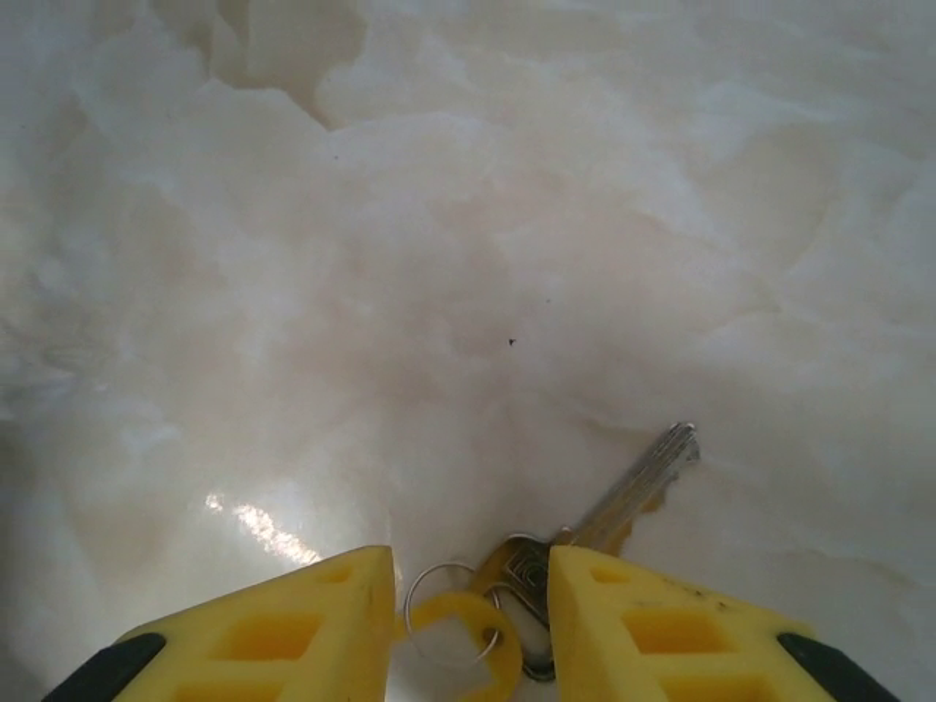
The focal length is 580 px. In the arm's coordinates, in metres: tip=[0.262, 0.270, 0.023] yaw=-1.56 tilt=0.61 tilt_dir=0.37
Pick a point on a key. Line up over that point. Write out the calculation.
Key: at (515, 569)
Going straight down, the gripper lands at: (489, 555)
Error right in the image ≈ 0.005 m
Error up in the image ≈ -0.003 m
Image right, in the arm's axes = (cos(yaw), sin(yaw)) = (cos(-1.56), sin(-1.56)) = (0.011, -1.000)
Image up, in the arm's axes = (-sin(yaw), cos(yaw)) = (1.000, 0.011)
Move = error right × image right + error up × image up = 0.005 × (0.011, -1.000) + (-0.003) × (1.000, 0.011) = (-0.003, -0.005) m
Goal = tip + move = (0.262, 0.270) + (-0.003, -0.005) = (0.259, 0.265) m
Distance to move = √((-0.003)² + (-0.005)²) = 0.006 m
Lined up before the move (within 0.02 m)? 0.006 < 0.02, so yes
